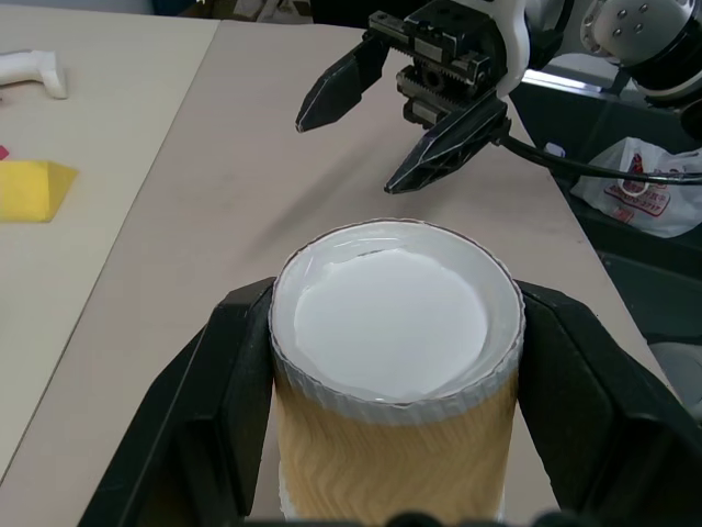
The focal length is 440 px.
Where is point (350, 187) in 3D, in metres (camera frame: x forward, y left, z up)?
(0.383, 0.002, 0.066)

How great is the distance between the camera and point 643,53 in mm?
284

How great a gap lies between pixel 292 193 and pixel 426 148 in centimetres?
19.2

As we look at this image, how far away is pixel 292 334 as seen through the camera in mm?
84

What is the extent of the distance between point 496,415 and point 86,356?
258 mm

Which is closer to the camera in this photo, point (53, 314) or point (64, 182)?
point (53, 314)

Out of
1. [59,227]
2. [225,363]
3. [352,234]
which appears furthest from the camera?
[59,227]

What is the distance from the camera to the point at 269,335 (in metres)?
0.087

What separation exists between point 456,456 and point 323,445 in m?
0.024

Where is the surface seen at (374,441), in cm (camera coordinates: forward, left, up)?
(7.4, -0.4, -3.0)

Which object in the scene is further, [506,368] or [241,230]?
[241,230]

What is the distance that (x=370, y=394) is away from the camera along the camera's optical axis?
7.2 cm

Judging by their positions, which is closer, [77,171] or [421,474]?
[421,474]

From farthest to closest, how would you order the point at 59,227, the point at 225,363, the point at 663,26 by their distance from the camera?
1. the point at 59,227
2. the point at 663,26
3. the point at 225,363

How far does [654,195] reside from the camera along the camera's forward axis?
1.047 meters

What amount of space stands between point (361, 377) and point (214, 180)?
0.334m

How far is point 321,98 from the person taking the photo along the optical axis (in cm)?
23.6

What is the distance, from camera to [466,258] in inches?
3.84

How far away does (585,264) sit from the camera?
0.349m

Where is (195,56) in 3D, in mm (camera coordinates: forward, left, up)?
(536, 193, 254)

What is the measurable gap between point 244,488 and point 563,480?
0.052 metres

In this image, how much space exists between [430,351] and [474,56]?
19.1 cm

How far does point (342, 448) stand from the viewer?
7.7 cm
